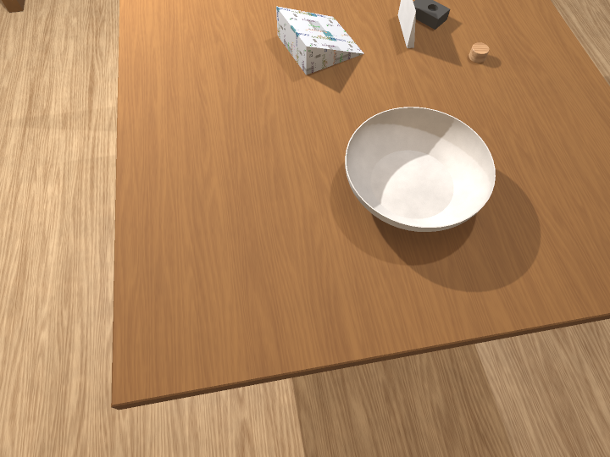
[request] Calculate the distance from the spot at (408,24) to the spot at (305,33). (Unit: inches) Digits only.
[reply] 7.6
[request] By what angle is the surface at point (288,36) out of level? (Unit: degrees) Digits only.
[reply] 90
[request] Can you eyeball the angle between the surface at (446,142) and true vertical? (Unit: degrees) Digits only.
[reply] 49
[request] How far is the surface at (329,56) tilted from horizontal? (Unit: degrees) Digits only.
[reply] 90
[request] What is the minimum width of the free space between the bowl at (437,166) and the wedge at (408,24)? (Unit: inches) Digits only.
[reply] 7.9
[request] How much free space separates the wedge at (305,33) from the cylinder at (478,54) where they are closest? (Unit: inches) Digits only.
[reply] 7.5
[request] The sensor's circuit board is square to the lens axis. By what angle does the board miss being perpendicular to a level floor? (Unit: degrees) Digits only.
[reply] 61
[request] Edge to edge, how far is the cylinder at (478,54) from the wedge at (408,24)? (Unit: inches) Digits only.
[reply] 3.9
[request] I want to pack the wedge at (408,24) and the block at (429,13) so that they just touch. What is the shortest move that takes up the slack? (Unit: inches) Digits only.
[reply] 0.2
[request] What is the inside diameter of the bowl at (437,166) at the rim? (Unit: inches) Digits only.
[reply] 8.2
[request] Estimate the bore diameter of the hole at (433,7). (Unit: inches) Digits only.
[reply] 0.8
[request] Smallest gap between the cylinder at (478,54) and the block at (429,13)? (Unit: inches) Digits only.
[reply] 3.3
